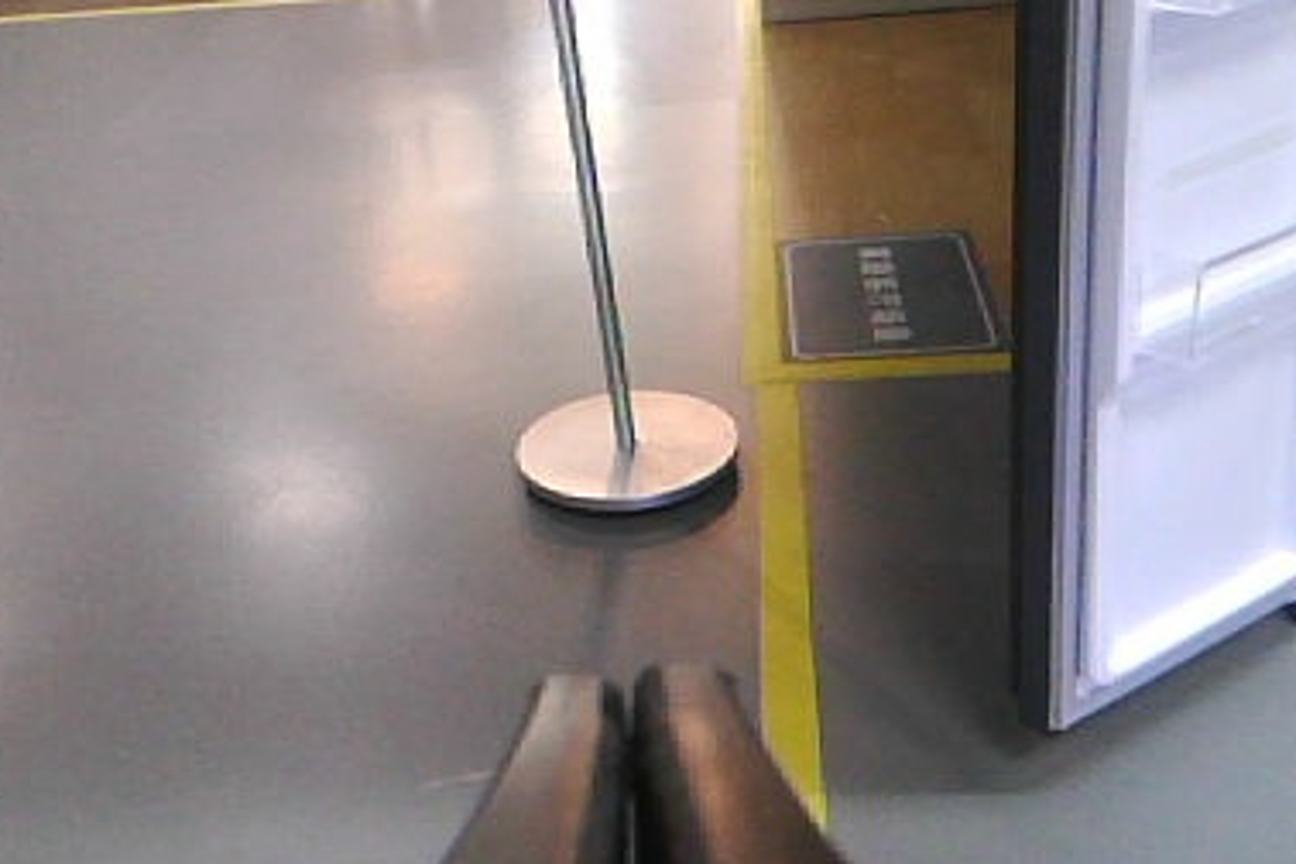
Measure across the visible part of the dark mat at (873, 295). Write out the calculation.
Real size ≈ 28.7 cm
Edge pixels: (785, 298), (984, 292)
Size in pixels = √((984 − 785)² + (298 − 292)²) = 199 px
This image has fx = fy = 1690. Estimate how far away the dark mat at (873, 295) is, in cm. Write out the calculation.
Depth = focal length × real size ÷ size in pixels = 1690 × 28.7 ÷ 199 = 243.7 cm
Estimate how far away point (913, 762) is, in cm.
151.5
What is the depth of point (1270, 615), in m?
1.653
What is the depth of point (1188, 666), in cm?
159.6
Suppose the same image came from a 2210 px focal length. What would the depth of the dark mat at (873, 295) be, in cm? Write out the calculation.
Depth = focal length × real size ÷ size in pixels = 2210 × 28.7 ÷ 199 = 318.7 cm
